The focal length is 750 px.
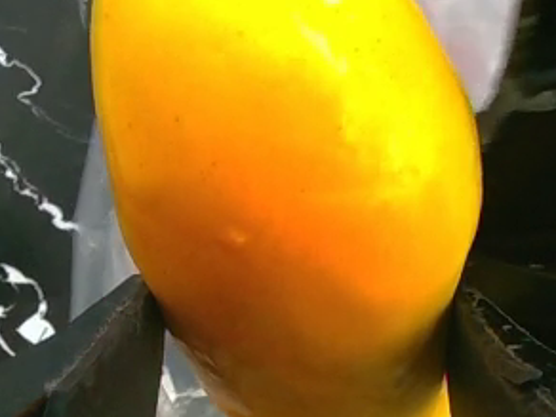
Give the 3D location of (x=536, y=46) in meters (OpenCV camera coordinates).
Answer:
(0.040, -0.025, 0.112)

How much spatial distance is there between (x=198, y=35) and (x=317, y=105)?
1.9cm

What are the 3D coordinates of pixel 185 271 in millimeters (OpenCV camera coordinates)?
(-15, 10, 122)

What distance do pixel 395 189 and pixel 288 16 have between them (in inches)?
1.15

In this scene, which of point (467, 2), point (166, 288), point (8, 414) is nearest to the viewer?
point (8, 414)

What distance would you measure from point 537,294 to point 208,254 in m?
0.07

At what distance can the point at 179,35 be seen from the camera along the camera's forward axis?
0.341 ft

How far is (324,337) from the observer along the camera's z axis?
0.12m

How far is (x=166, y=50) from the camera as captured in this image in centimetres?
10.5

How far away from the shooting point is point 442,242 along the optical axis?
0.388ft

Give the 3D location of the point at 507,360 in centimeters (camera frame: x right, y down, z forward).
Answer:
(3.2, 2.1, 10.2)

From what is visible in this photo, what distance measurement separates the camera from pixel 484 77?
2.076ft

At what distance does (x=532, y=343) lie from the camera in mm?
108

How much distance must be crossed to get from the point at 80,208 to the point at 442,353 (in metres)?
0.27

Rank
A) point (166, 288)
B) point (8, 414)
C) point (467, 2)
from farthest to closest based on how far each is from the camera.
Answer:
1. point (467, 2)
2. point (166, 288)
3. point (8, 414)

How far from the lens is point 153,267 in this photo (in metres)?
0.13

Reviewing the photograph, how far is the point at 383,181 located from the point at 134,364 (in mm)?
48

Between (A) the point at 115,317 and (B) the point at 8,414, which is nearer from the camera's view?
(B) the point at 8,414

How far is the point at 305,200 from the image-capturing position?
10.8 cm

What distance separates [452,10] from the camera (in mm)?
638

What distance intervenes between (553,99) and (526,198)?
0.03m

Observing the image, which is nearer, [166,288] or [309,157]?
[309,157]
